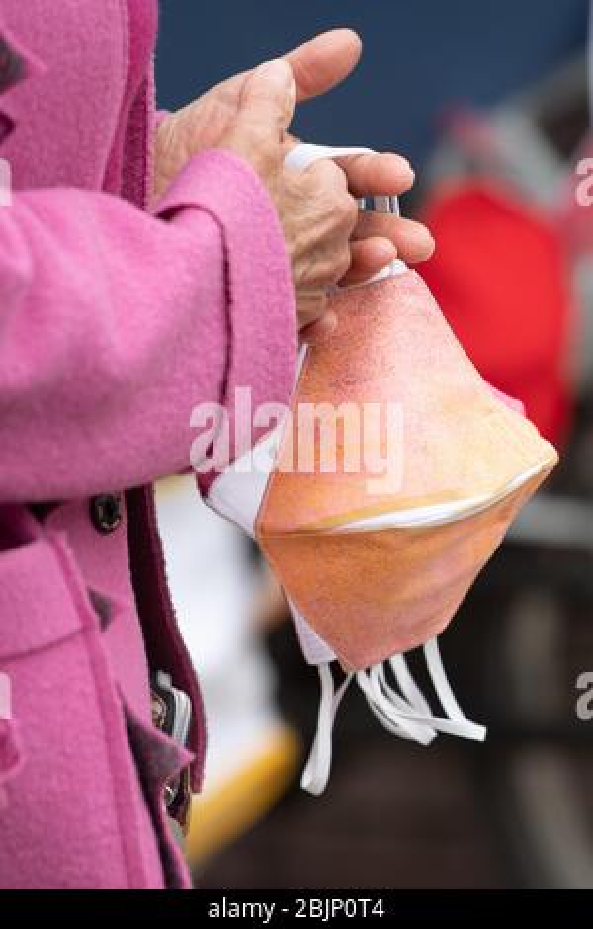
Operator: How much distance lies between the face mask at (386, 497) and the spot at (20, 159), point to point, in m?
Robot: About 0.235 m.
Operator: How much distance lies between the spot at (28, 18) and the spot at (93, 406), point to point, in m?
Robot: About 0.175 m.
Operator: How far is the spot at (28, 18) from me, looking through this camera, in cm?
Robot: About 128.2 cm.
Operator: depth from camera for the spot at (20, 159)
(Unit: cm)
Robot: About 129.6 cm.
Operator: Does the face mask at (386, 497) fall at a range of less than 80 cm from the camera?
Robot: No.
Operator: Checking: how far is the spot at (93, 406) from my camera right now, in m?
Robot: About 1.246 m.
